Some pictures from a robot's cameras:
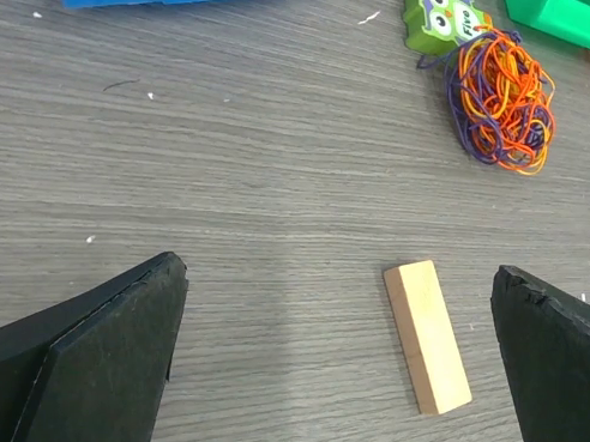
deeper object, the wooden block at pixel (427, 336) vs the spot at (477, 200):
spot at (477, 200)
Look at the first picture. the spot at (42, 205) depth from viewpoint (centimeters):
21
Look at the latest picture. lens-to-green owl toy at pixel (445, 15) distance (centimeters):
34
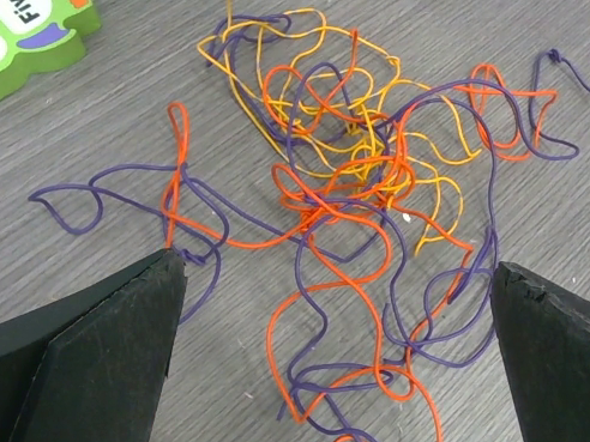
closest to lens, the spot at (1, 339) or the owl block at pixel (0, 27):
spot at (1, 339)
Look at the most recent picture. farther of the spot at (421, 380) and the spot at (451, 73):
spot at (451, 73)
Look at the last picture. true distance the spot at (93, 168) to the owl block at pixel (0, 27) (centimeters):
8
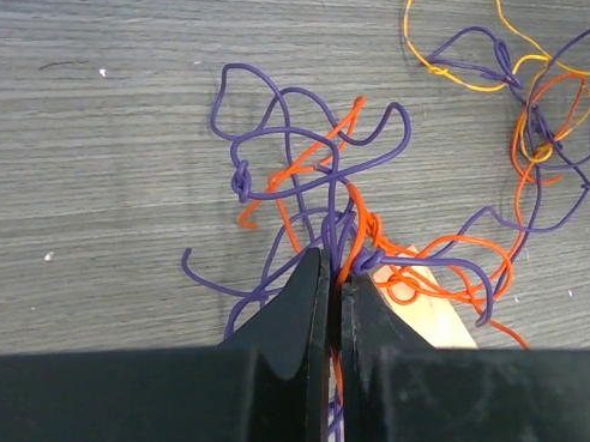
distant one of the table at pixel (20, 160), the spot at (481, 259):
spot at (481, 259)
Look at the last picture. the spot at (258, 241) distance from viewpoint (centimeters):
22
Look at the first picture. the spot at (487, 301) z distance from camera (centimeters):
30
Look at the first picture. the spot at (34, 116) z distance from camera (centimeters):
22
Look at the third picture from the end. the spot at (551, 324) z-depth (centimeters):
10
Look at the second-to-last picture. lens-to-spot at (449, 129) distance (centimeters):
28
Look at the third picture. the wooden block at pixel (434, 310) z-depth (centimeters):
22
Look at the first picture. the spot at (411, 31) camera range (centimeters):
34
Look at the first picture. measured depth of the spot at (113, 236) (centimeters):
22
